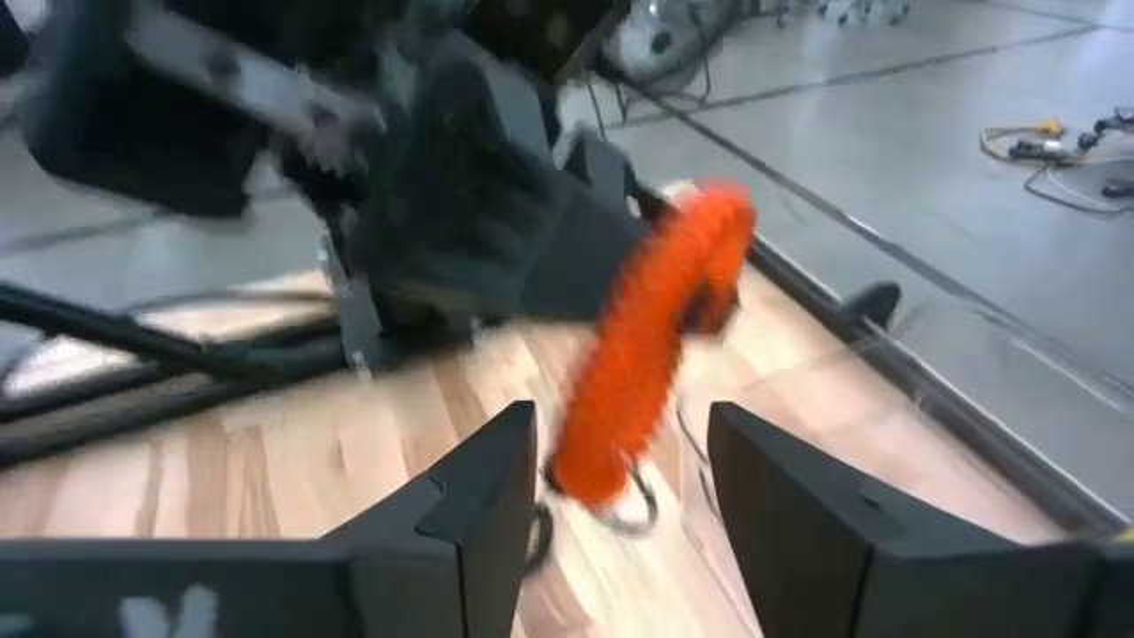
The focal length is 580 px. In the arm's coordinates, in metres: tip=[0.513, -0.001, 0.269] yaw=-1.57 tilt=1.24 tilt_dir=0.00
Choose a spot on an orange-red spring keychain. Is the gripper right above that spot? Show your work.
Orange-red spring keychain: pixel (679, 275)
Where the gripper would land: (625, 420)
Gap right in the picture ~ 0.007 m
Gap up in the picture ~ 0.000 m
Picture right, in the arm's axes = (cos(yaw), sin(yaw)) = (cos(-1.57), sin(-1.57)) = (0.001, -1.000)
Picture up, in the arm's axes = (-sin(yaw), cos(yaw)) = (1.000, 0.001)
Move = gap right * picture right + gap up * picture up = 0.007 * (0.001, -1.000) + 0.000 * (1.000, 0.001) = (0.000, -0.007) m
Target = tip + move = (0.513, -0.001) + (0.000, -0.007) = (0.513, -0.008) m
Distance to move = sqrt(0.000**2 + (-0.007)**2) = 0.007 m
Lined up (within 0.02 m)? 0.007 < 0.02, so yes
